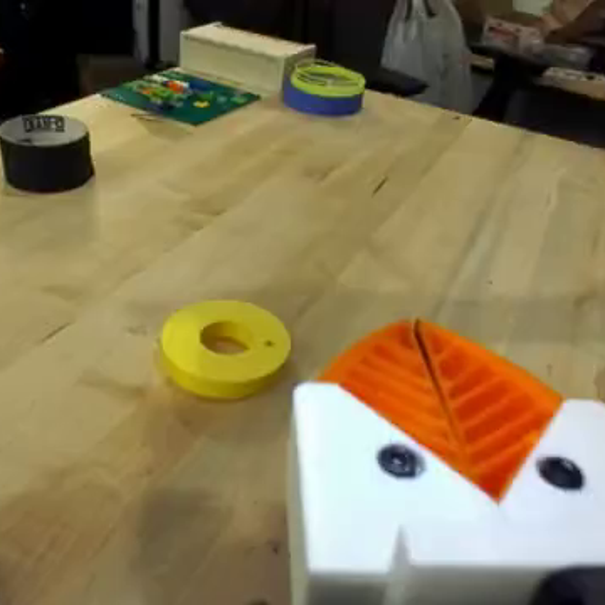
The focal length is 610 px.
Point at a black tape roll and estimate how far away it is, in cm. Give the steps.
Location: (44, 142)
Opposite edges: (2, 159), (88, 146)
Apparent span = √((88 − 2)² + (159 − 146)²) = 87 px
Real span ≈ 8.1 cm
Distance = focal length × real span / apparent span = 610 × 8.1 / 87 = 56.8 cm
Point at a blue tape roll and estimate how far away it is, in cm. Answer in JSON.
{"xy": [310, 103], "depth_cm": 86.4}
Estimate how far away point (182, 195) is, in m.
0.62
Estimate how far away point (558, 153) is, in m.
0.84
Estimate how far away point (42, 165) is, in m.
0.58
